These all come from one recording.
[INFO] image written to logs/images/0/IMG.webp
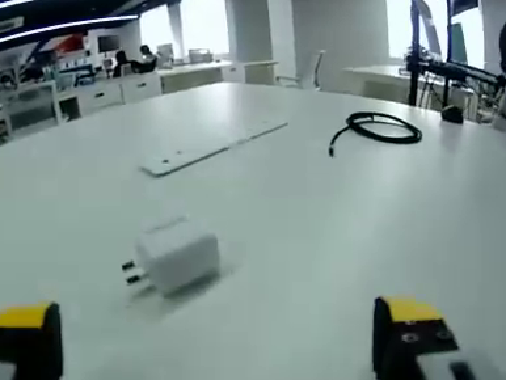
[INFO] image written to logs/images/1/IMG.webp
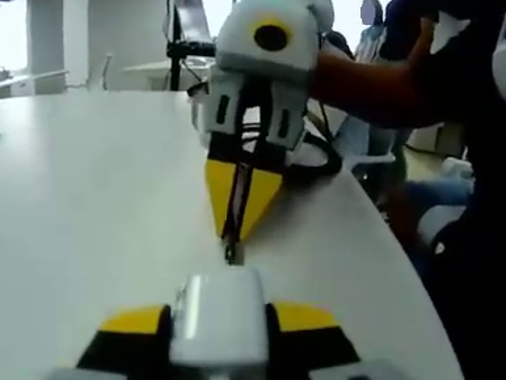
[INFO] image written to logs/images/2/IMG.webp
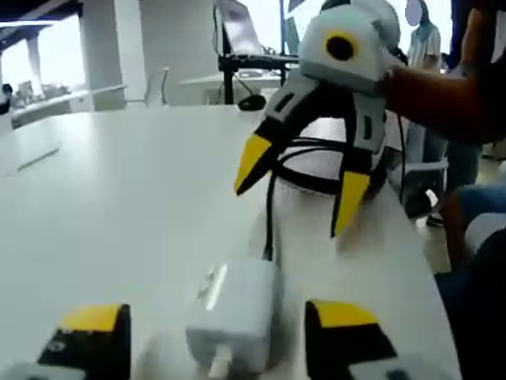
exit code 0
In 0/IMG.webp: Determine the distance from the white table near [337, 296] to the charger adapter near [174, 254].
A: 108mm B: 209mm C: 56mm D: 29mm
A

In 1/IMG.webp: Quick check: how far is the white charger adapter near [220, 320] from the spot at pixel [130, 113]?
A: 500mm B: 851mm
A

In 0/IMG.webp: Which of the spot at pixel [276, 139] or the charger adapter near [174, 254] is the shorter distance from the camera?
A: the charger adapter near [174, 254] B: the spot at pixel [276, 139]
A

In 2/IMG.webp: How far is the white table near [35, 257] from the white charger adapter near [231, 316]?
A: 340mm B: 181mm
B

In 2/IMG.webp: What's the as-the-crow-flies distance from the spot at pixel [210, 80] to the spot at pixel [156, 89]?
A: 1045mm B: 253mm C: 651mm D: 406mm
A

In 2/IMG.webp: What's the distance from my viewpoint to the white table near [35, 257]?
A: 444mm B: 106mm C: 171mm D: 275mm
C

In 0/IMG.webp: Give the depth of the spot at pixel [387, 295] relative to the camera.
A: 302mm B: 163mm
B

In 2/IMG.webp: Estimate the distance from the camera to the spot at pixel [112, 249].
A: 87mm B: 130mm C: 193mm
C

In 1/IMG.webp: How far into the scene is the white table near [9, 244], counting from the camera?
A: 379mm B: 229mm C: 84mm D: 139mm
D

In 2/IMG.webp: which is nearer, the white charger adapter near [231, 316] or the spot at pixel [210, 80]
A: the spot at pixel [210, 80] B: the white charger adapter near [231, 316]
B

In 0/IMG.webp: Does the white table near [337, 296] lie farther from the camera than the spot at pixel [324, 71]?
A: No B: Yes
A

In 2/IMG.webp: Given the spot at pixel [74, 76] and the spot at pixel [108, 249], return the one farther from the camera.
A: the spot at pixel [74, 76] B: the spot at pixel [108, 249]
A

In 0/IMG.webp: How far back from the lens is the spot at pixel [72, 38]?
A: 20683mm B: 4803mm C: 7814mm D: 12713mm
B

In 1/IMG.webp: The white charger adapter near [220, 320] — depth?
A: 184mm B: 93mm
B

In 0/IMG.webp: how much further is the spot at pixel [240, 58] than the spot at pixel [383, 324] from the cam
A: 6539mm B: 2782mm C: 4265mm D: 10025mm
C

